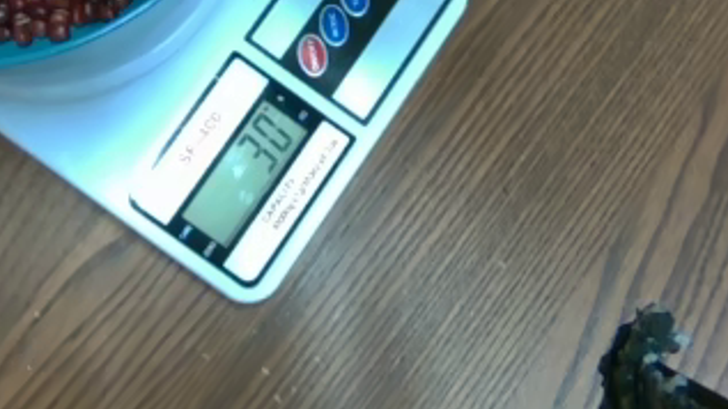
Q1. Find out if pixel <634, 387> is farther than 2in from the camera
A1. Yep

Q2. Find out if pixel <458, 173> is farther than 5.5in from the camera
A2. Yep

Q3. Find out if pixel <221, 276> is farther than 4in from the camera
A3. Yep

Q4. Find out if pixel <667, 155> is farther than 5in from the camera
A4. Yep

Q5. Find out if pixel <690, 194> is farther than 16in from the camera
A5. Nope

Q6. Find out if pixel <345, 366> is farther than 5.6in from the camera
A6. Yep

Q7. depth of pixel <722, 8>
A7. About 12.8in

